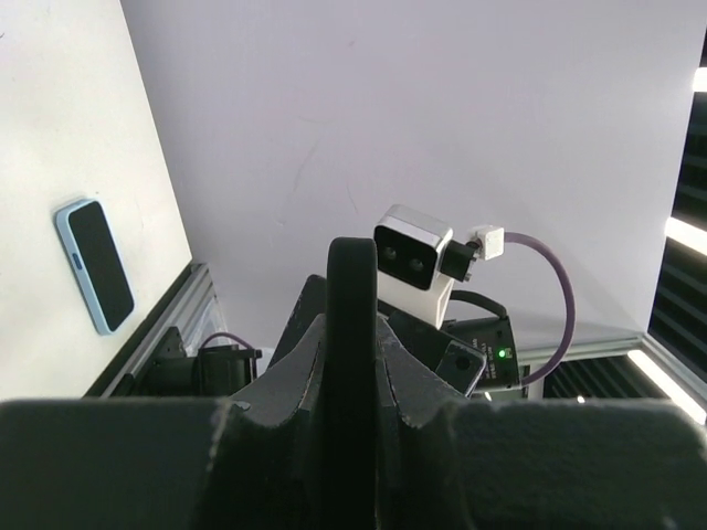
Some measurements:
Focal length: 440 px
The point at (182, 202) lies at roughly 0.80 meters from the camera.
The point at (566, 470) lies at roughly 0.03 meters from the camera.
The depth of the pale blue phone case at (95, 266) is 0.48 meters.
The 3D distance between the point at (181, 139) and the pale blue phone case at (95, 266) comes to 0.35 meters.
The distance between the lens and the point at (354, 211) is 0.82 meters.
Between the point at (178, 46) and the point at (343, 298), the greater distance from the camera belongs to the point at (178, 46).
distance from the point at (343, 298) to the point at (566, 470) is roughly 0.07 meters
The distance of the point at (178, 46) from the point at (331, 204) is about 0.36 meters.
